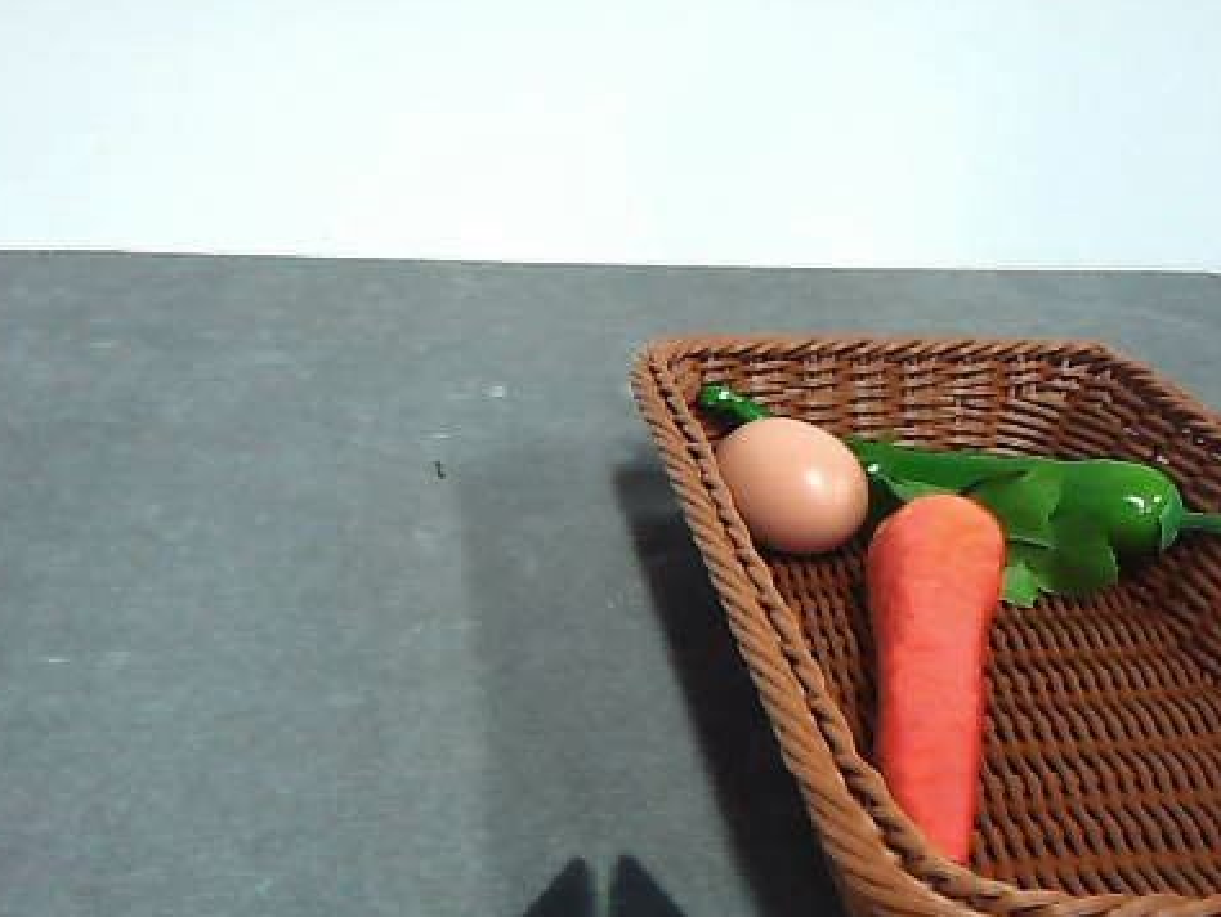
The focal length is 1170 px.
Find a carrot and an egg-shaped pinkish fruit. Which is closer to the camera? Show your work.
Carrot: at (936, 658), depth ≈ 30.6 cm
Egg-shaped pinkish fruit: at (792, 482), depth ≈ 39.0 cm
Depths: 30.6 < 39.0
Closer: carrot
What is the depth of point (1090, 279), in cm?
77.1
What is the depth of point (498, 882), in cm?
29.1
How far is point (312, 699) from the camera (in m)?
0.348
